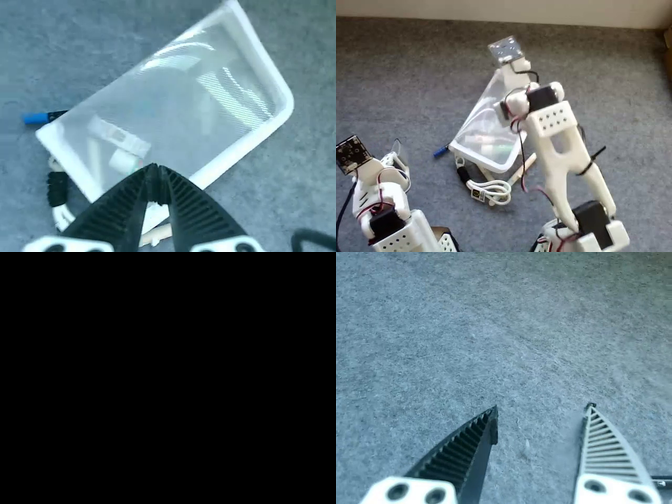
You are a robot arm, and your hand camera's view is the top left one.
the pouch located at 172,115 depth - 243 mm
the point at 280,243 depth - 242 mm
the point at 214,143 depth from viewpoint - 244 mm
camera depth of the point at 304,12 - 248 mm
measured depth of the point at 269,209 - 243 mm
